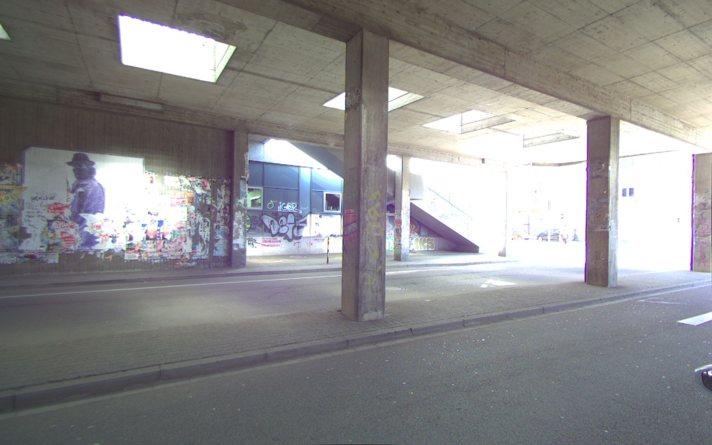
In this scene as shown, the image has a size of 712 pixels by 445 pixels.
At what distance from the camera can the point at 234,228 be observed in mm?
12242

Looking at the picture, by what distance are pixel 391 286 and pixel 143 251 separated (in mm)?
7685

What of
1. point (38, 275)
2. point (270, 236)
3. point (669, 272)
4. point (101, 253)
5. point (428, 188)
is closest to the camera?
point (38, 275)

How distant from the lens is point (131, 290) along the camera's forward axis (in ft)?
25.9

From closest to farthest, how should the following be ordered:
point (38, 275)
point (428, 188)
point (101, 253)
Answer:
1. point (38, 275)
2. point (101, 253)
3. point (428, 188)

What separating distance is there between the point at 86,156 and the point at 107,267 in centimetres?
307

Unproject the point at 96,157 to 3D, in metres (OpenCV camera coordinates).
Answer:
(-7.47, -1.85, 10.42)

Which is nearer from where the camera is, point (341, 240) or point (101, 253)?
point (341, 240)

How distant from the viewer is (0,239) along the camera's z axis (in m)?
9.37

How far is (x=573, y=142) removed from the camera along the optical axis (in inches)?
586

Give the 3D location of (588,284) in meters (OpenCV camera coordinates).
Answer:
(5.46, 1.34, 8.67)

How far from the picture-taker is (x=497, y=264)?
14.8m

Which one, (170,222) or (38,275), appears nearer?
(38,275)

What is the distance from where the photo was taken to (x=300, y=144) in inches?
598

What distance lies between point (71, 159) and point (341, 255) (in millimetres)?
9215

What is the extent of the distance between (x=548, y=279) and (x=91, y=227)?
12984 millimetres

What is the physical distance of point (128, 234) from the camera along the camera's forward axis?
427 inches

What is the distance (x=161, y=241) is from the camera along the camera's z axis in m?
11.3

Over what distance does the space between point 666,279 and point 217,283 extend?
1199 cm

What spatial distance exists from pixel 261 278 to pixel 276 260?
397 centimetres

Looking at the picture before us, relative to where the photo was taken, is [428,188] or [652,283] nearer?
[652,283]

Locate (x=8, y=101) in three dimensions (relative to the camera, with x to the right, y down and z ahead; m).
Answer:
(-9.04, -3.07, 9.42)

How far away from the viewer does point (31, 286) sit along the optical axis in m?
8.43
